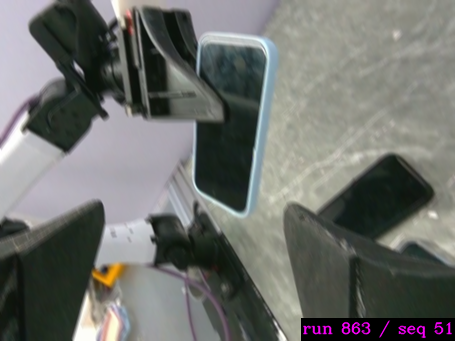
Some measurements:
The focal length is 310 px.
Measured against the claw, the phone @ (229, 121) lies right.
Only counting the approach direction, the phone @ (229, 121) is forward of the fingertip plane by 11 cm.
